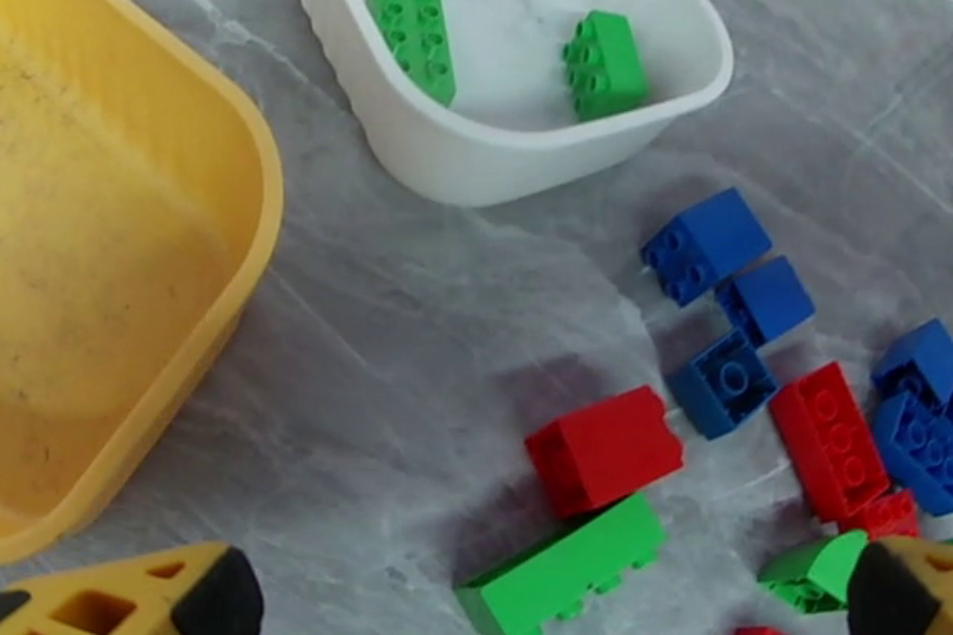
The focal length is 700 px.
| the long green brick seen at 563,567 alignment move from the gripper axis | 0.1 cm to the left; 9.1 cm down. |
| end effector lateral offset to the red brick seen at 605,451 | 1.3 cm to the right. |
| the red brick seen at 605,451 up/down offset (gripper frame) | 7.5 cm down. |
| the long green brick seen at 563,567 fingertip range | 11.5 cm. |
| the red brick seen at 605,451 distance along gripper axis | 10.6 cm. |
